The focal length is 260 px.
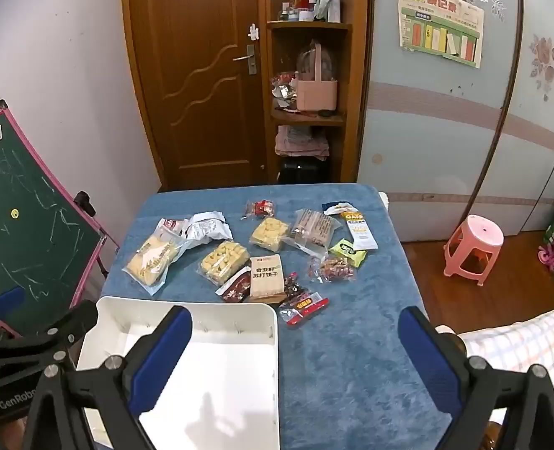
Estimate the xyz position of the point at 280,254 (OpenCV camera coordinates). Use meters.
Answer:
(0.007, 0.059, 0.513)

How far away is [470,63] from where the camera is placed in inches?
25.67

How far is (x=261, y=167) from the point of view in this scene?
1761 mm

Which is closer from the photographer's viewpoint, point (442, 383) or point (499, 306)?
point (442, 383)

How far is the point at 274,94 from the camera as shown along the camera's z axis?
4.106ft

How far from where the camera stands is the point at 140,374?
0.216 ft

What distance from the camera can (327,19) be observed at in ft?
2.422

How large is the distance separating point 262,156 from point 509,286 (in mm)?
1858

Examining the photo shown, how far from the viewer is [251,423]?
0.279m

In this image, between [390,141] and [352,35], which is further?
[390,141]

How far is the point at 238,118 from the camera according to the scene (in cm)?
152.5

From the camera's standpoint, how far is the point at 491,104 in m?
0.753

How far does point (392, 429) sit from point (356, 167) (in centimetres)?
98.6

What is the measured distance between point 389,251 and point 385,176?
69.1 cm

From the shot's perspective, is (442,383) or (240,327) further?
(240,327)

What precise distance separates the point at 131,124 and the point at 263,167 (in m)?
0.965

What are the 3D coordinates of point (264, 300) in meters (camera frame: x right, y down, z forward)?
(-0.021, 0.122, 0.402)
